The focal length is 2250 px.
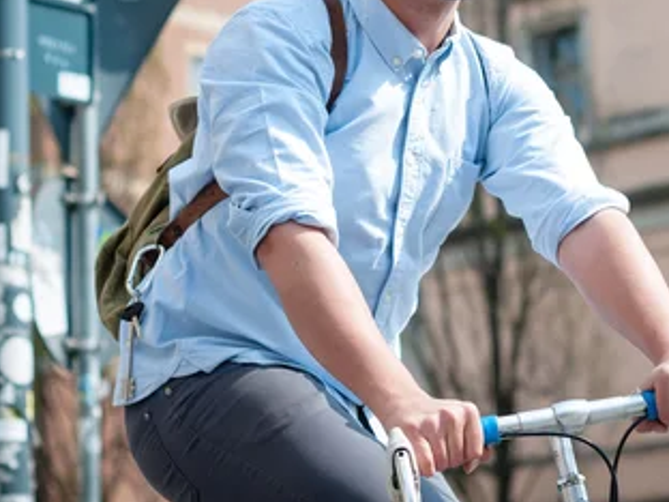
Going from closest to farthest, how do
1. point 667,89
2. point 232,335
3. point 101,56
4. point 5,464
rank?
1. point 232,335
2. point 5,464
3. point 101,56
4. point 667,89

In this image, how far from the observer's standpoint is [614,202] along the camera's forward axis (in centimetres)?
383

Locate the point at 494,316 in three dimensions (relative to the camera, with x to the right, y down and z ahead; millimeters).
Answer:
(2201, 902, 30958)

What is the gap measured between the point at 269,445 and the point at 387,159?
0.59 m

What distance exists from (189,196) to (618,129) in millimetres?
30121

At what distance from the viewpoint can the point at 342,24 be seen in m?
3.71

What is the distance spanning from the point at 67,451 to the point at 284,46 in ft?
99.2

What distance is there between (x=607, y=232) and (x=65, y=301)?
5.36m

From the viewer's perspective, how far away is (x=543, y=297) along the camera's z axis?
31.3 metres

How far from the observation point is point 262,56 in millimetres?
3533

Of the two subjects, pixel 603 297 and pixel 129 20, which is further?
pixel 129 20

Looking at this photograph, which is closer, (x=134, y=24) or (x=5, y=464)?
(x=5, y=464)

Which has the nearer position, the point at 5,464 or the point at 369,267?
the point at 369,267

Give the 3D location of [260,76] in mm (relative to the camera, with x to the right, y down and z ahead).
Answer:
(-116, -273, 3522)

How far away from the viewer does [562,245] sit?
12.5 feet

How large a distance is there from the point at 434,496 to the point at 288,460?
0.23m

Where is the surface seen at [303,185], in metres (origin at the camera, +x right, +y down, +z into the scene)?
(-0.05, -0.10, 3.40)

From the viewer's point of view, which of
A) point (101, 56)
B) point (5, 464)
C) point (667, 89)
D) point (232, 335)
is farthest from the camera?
point (667, 89)

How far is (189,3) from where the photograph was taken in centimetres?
4178

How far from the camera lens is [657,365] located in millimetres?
3381

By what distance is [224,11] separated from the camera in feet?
139

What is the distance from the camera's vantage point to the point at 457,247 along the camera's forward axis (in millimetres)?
34363

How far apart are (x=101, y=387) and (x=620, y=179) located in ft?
81.8
